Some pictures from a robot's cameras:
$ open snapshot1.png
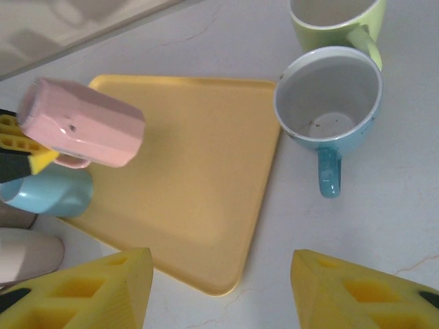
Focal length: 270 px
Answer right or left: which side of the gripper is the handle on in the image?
right
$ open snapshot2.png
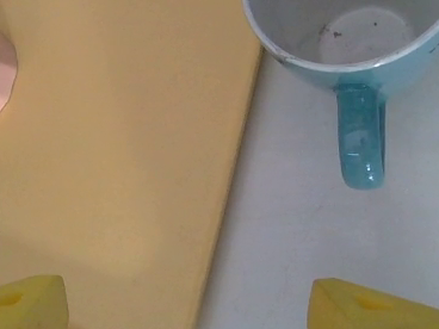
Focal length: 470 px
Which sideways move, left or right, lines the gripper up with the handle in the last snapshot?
right
